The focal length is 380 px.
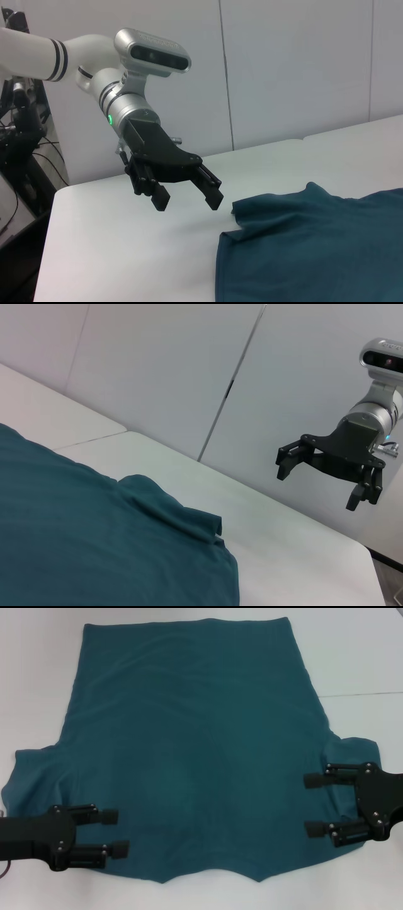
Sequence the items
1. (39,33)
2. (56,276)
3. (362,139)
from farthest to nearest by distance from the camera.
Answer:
(362,139) → (39,33) → (56,276)

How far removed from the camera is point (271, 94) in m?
0.88

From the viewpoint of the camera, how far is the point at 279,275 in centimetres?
47.5

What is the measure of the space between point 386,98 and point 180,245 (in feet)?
2.29

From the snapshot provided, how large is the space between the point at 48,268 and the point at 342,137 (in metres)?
0.68

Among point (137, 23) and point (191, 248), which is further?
point (137, 23)

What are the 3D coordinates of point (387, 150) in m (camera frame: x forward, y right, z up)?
(0.796, 0.378, 0.003)

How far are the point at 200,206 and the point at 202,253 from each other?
5.37 inches

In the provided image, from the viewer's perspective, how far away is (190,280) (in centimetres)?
49.2

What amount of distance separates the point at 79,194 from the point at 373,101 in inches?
28.86

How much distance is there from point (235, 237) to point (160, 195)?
188 mm

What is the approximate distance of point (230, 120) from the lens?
2.884 feet

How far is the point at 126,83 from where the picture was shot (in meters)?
0.49

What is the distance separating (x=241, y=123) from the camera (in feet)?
2.91

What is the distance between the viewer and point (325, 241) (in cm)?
52.5

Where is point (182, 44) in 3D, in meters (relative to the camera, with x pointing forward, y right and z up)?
(0.778, -0.047, 0.219)

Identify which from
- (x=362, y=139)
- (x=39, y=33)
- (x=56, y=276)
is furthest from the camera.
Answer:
(x=362, y=139)

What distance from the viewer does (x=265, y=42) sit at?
0.82m

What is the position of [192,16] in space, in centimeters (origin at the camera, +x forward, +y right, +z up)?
(76.1, -2.5, 27.0)

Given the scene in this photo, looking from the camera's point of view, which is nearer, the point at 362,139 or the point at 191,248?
the point at 191,248

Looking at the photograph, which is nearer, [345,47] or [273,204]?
[273,204]

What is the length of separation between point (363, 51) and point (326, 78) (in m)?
0.11

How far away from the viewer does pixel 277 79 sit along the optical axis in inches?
34.11
